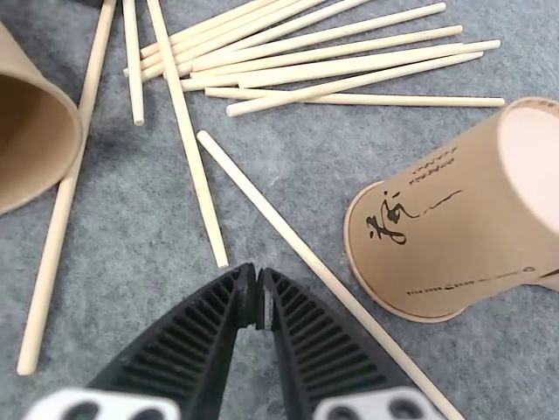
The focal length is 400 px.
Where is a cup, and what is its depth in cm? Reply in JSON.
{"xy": [454, 227], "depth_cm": 12.9}
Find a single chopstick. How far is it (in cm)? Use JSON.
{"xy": [297, 249], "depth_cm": 17.6}
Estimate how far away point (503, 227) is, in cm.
11.6
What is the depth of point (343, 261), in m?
0.183
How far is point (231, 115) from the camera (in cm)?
18.6
